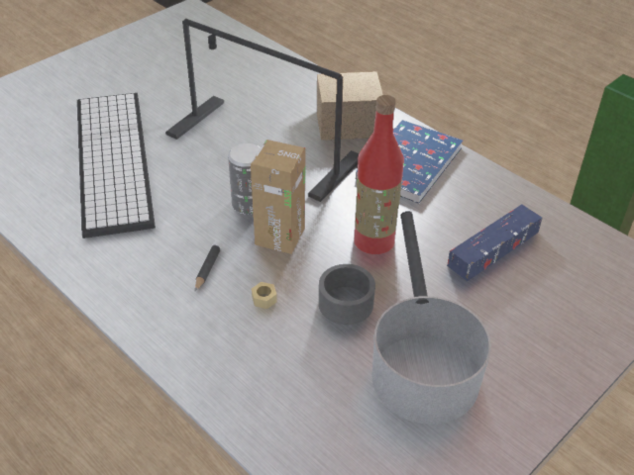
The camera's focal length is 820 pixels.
Work out whether the box at (493, 241) or pixel (373, 372) is the more distant one.
the box at (493, 241)
distance from camera to the can at (242, 176)?
1.46 m
Report the depth value at the bottle at (378, 184).
1.34 m
